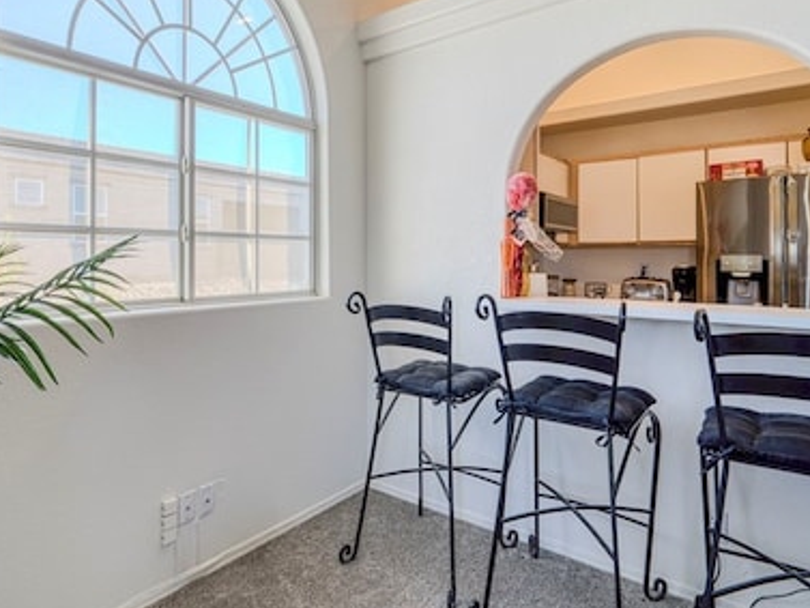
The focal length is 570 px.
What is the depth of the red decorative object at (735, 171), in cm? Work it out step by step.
Opposite edges: (707, 172), (764, 167)
Actual size ≈ 40.2 cm
Size in the image = √((764 - 707)² + (172 - 167)²) = 57 px
Distance = focal length × actual size / size in the image = 570 × 40.2 / 57 = 402.0 cm
